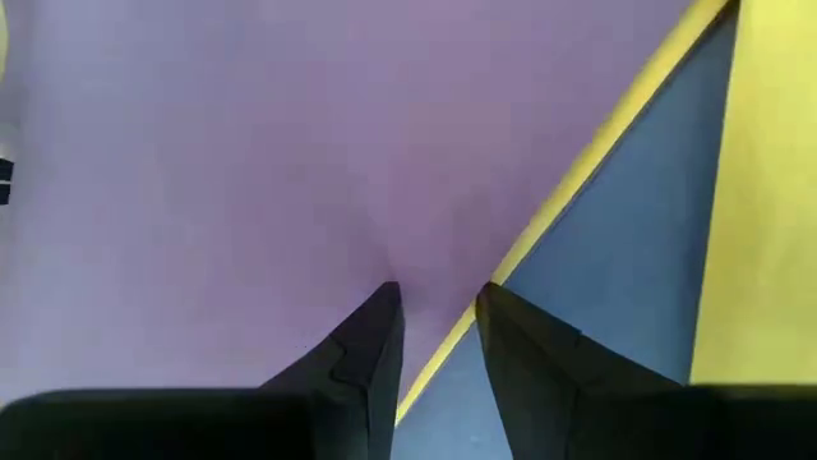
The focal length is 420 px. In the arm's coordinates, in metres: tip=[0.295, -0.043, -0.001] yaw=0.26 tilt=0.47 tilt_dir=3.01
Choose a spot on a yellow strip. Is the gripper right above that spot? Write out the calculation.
Yellow strip: pixel (756, 343)
Going straight down, the gripper lands at: (458, 295)
Gap right in the picture ≈ 0.068 m
Gap up in the picture ≈ -0.002 m
Picture right, in the arm's axes = (cos(yaw), sin(yaw)) = (cos(0.26), sin(0.26)) = (0.966, 0.257)
Picture up, in the arm's axes = (-sin(yaw), cos(yaw)) = (-0.257, 0.966)
Move = gap right × picture right + gap up × picture up = 0.068 × (0.966, 0.257) + (-0.002) × (-0.257, 0.966) = (0.066, 0.016) m
New position = tip + move = (0.295, -0.043) + (0.066, 0.016) = (0.361, -0.027) m
Length of the move = √(0.066² + 0.016²) = 0.068 m
Lined up (within 0.02 m)? 0.068 ≥ 0.02, so no
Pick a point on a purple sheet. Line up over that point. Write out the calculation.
Purple sheet: pixel (294, 151)
Going straight down, the gripper lands at: (458, 295)
Gap right in the picture ≈ -0.052 m
Gap up in the picture ≈ 0.040 m
Picture right, in the arm's axes = (cos(yaw), sin(yaw)) = (cos(0.26), sin(0.26)) = (0.966, 0.257)
Picture up, in the arm's axes = (-sin(yaw), cos(yaw)) = (-0.257, 0.966)
Move = gap right × picture right + gap up × picture up = -0.052 × (0.966, 0.257) + 0.040 × (-0.257, 0.966) = (-0.061, 0.025) m
New position = tip + move = (0.295, -0.043) + (-0.061, 0.025) = (0.234, -0.018) m
Length of the move = √((-0.061)² + 0.025²) = 0.066 m
Lined up before the move (within 0.02 m)? 0.066 ≥ 0.02, so no
